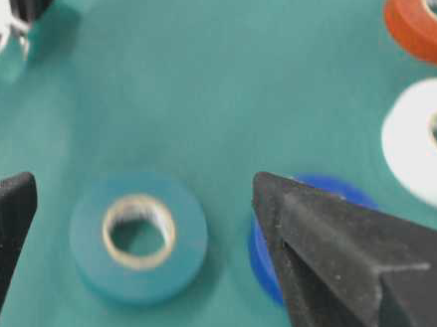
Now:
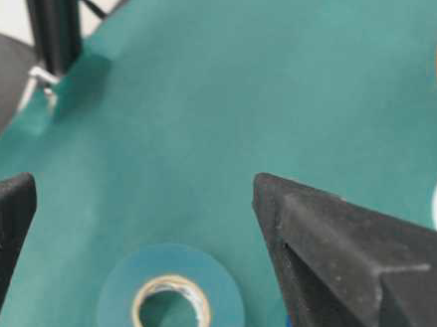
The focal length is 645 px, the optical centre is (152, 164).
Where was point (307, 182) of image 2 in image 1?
[267, 118]
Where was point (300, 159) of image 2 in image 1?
[260, 98]
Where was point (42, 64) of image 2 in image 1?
[16, 12]
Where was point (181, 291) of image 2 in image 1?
[149, 213]
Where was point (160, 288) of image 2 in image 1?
[129, 211]
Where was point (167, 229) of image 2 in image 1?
[136, 161]
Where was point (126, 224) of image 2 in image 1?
[97, 157]
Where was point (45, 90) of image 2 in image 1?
[19, 39]
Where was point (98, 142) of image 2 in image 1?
[68, 86]
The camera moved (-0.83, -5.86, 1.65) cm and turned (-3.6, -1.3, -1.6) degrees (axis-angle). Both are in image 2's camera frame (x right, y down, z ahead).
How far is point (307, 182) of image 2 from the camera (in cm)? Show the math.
In image 1: (267, 118)
Lens distortion: small
With the camera's turn undone = (267, 118) rotated by (3.6, 1.3, 1.6) degrees = (285, 80)
Shift in y = 80 - 182 = -102 px
Pixels from centre = 80 - 164 = -84 px
Depth = (focal length * move down - pixels from centre * move ahead) / shift = (645 * (-5.86) - (-84) * 1.65) / (-102) = (-3779.7 - (-138.6)) / (-102) = -3641.1 / (-102) = 35.7 cm
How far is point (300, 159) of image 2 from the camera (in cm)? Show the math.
In image 1: (260, 98)
Lens distortion: small
With the camera's turn undone = (260, 98) rotated by (3.6, 1.3, 1.6) degrees = (278, 60)
Shift in y = 60 - 159 = -99 px
Pixels from centre = 60 - 164 = -104 px
Depth = (focal length * move down - pixels from centre * move ahead) / shift = (645 * (-5.86) - (-104) * 1.65) / (-99) = (-3779.7 - (-171.6)) / (-99) = -3608.1 / (-99) = 36.4 cm
